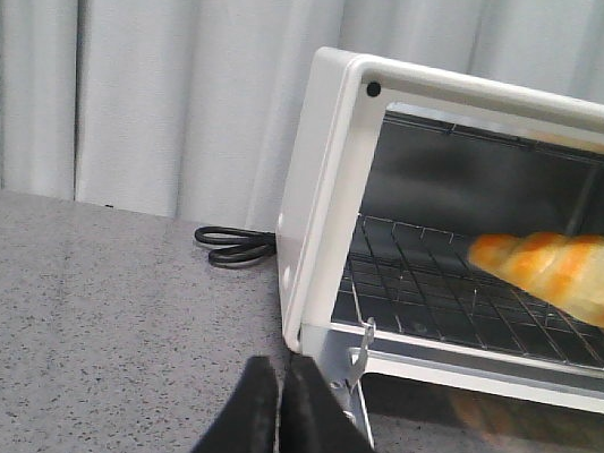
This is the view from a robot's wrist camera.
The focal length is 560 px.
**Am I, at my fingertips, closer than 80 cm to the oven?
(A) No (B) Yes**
B

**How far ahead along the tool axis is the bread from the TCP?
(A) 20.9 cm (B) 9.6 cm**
A

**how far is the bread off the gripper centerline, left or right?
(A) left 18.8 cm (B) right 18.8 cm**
B

